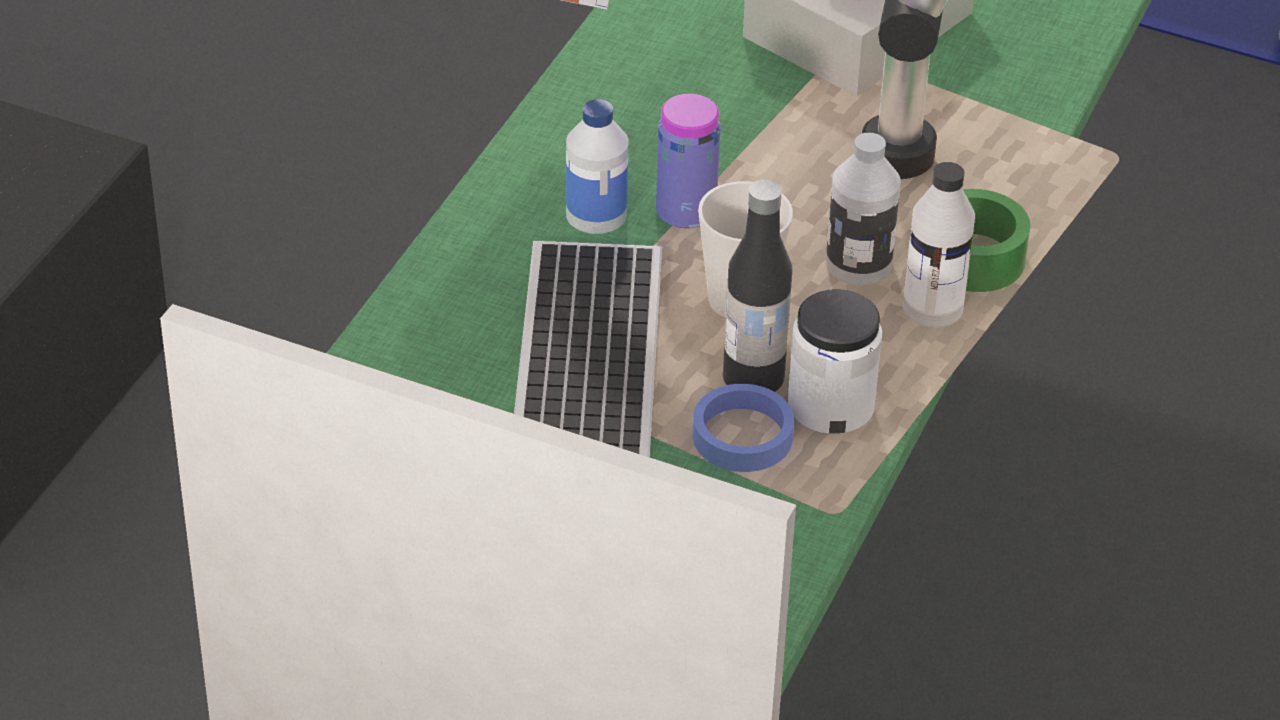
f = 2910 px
please estimate depth for the bottle @ 939,250
[m]
Answer:
It's 2.80 m away.
please estimate depth for the keyboard @ 591,341
[m]
Answer:
It's 2.81 m away.
please estimate depth for the jar @ 686,158
[m]
Answer:
It's 2.90 m away.
please estimate depth for the point at 951,392
[m]
Answer:
It's 4.00 m away.
please estimate depth for the point at 1134,310
[m]
Answer:
It's 4.14 m away.
please estimate depth for the point at 904,113
[m]
Answer:
It's 2.99 m away.
Please determine whether the point at 876,453 is closer to the camera than the point at 1135,174.
Answer:
yes
